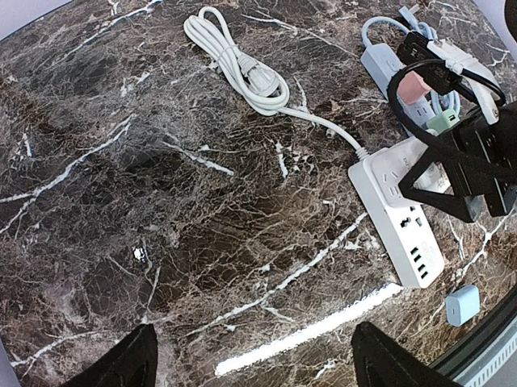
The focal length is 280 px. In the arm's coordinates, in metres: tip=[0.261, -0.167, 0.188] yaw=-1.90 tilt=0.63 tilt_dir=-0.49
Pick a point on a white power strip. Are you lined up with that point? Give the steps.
White power strip: at (400, 213)
Spot straight below the gripper: (236, 284)
Gap right in the picture ≈ 0.170 m
Gap up in the picture ≈ 0.065 m
Picture right, in the arm's axes = (cos(yaw), sin(yaw)) = (cos(-1.90), sin(-1.90)) = (-0.323, -0.946)
Picture up, in the arm's axes = (-sin(yaw), cos(yaw)) = (0.946, -0.323)
Move = gap right × picture right + gap up × picture up = 0.170 × (-0.323, -0.946) + 0.065 × (0.946, -0.323) = (0.007, -0.182) m
Target = tip + move = (0.261, -0.167) + (0.007, -0.182) = (0.268, -0.349) m
Distance to move = √(0.007² + (-0.182)²) = 0.182 m
Lined up (within 0.02 m)? 0.182 ≥ 0.02, so no
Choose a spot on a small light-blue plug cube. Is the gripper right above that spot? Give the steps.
Small light-blue plug cube: at (462, 305)
Spot straight below the gripper: (236, 284)
Gap right in the picture ≈ 0.273 m
Gap up in the picture ≈ -0.053 m
Picture right, in the arm's axes = (cos(yaw), sin(yaw)) = (cos(-1.90), sin(-1.90)) = (-0.323, -0.946)
Picture up, in the arm's axes = (-sin(yaw), cos(yaw)) = (0.946, -0.323)
Move = gap right × picture right + gap up × picture up = 0.273 × (-0.323, -0.946) + (-0.053) × (0.946, -0.323) = (-0.138, -0.241) m
Target = tip + move = (0.261, -0.167) + (-0.138, -0.241) = (0.123, -0.408) m
Distance to move = √((-0.138)² + (-0.241)²) = 0.278 m
Lined up (within 0.02 m)? 0.278 ≥ 0.02, so no
